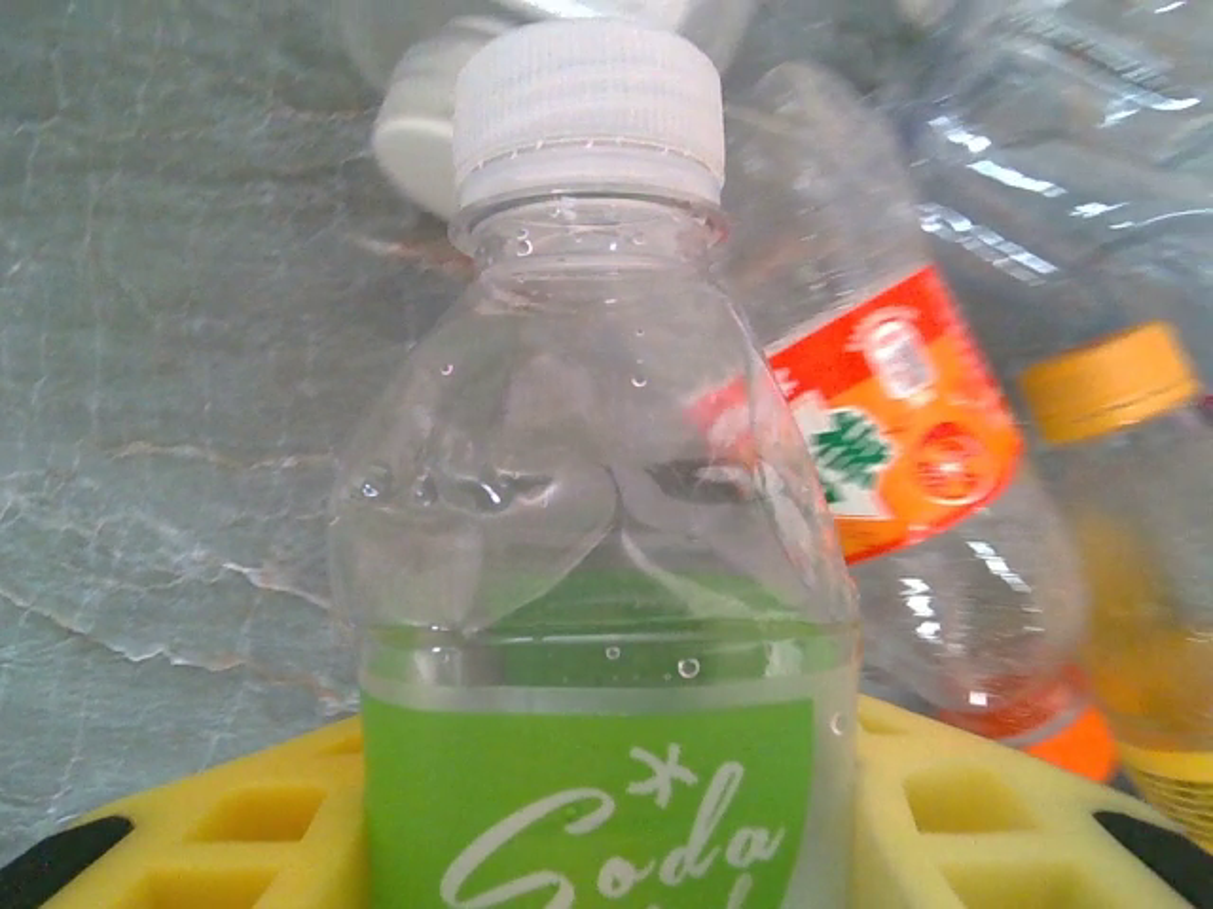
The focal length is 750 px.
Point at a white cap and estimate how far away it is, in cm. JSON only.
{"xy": [579, 103], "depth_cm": 7.4}
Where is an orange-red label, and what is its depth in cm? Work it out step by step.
Pixel: (895, 398)
Edge pixels: (843, 313), (948, 525)
Size in pixels = √((948 − 843)² + (525 − 313)²) = 237 px
Real size ≈ 4.1 cm
Distance from the camera = focal length × real size ÷ size in pixels = 750 × 4.1 ÷ 237 = 13.0 cm
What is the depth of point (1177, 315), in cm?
16.6
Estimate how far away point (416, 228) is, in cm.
17.5
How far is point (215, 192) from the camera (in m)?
0.168
